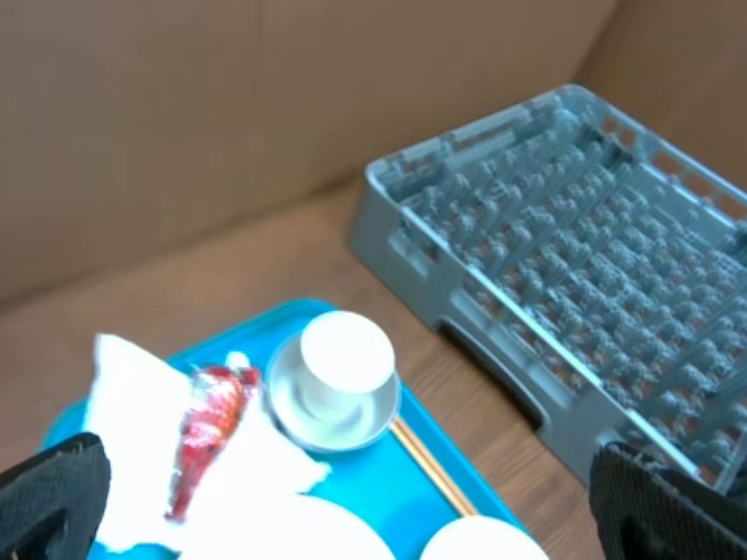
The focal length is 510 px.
(1) Determine if the end effector, advanced 100 mm along its pointing direction, would still be short of the napkin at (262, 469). Write 1 for yes and 0 for no.
Solution: 1
(2) The napkin, left or right of the fingertips, and how much?
Solution: Probably 77 mm left.
(3) Is the teal tray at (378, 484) within a radius of 600 mm around the gripper fingertips? Write 1 for yes and 0 for no.
Solution: 1
